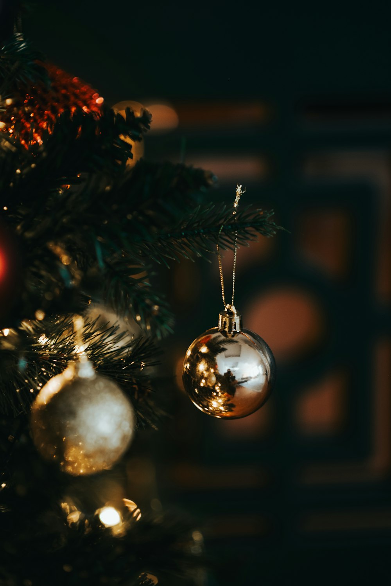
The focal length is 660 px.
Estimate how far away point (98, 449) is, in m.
0.412
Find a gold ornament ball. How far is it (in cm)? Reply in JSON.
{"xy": [82, 420], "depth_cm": 40.5}
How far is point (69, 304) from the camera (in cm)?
29.4
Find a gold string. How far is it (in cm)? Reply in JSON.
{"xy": [235, 247], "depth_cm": 39.7}
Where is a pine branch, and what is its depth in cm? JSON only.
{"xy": [209, 233], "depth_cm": 38.3}
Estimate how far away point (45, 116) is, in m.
0.376
